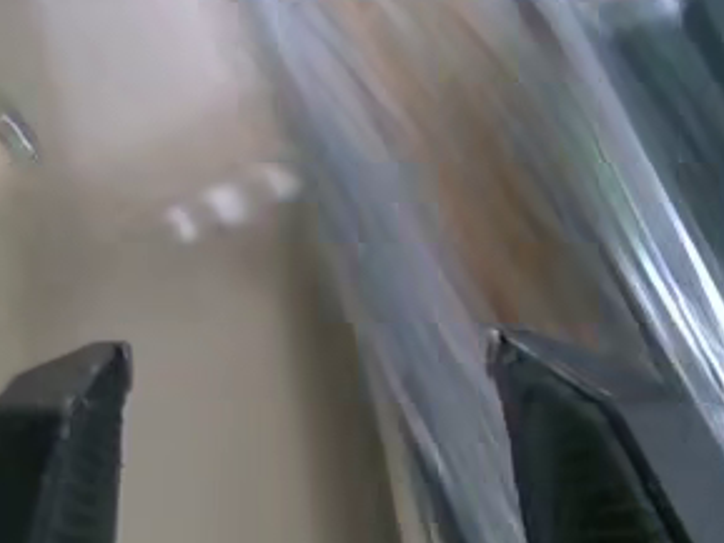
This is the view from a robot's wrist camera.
Is the spot at pixel 118,396 located more distant from the camera compared to the spot at pixel 657,514?
Yes
How far is the spot at pixel 660,476 to the spot at pixel 564,464 (millimetres)?
Roughly 12 mm
So how far away from us is the spot at pixel 660,476 in this picture (millimetres)?
Roughly 70 mm
What's the z-distance of the spot at pixel 564,464 from the camera (millimetres)?
Roughly 82 mm
Give the depth of the spot at pixel 682,479 relative to the camera. (Unit: millimetres)
Roughly 71 mm
Which is the far one, the spot at pixel 51,531 or the spot at pixel 534,521?
The spot at pixel 534,521
